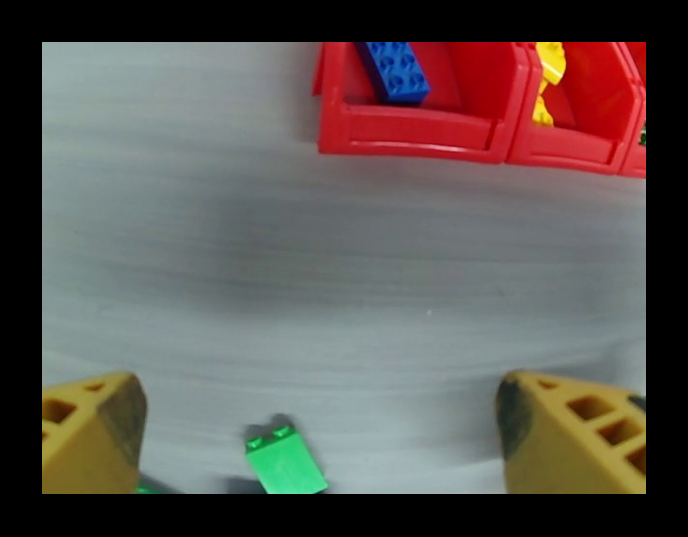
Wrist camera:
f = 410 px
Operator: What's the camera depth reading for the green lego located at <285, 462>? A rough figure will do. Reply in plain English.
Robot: Looking through the camera, the green lego located at <285, 462> is about 18 centimetres away.
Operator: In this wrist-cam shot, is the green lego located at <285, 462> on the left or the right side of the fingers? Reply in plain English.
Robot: To bring the tool in line with the green lego located at <285, 462>, nudge it left.
